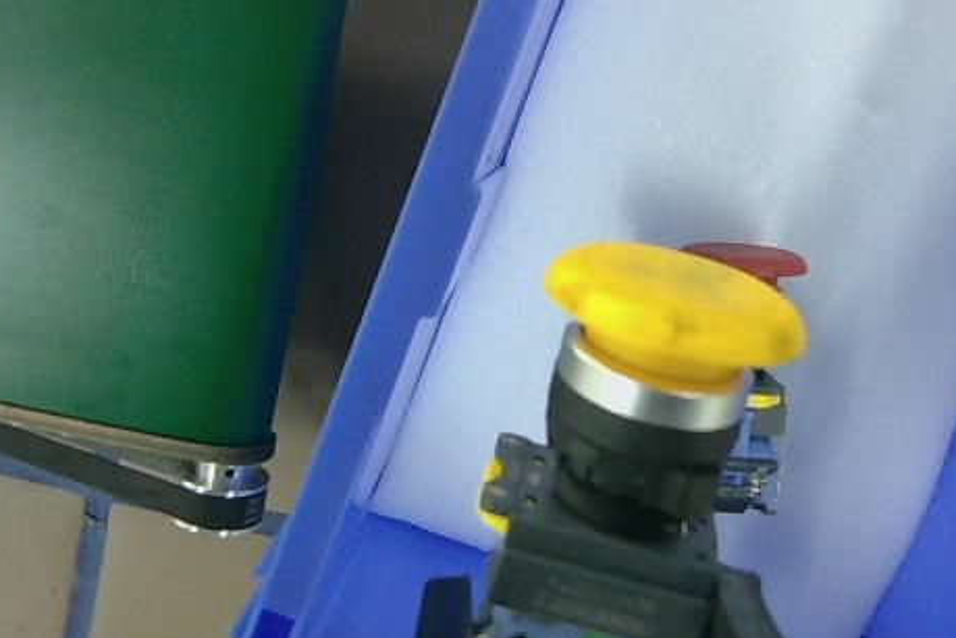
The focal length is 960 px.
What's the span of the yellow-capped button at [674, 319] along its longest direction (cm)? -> 4.0 centimeters
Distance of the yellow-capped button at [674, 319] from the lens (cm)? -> 14.1 centimeters
